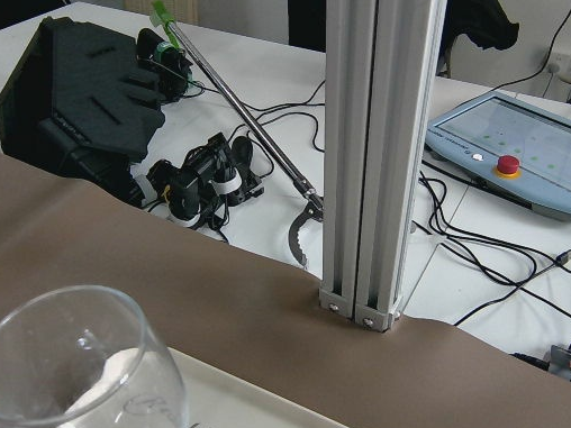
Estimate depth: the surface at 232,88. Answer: 1041 mm
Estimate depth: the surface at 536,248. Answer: 663 mm
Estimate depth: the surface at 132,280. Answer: 501 mm
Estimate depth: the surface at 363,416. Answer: 383 mm
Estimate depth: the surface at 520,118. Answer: 860 mm
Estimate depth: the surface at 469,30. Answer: 1795 mm
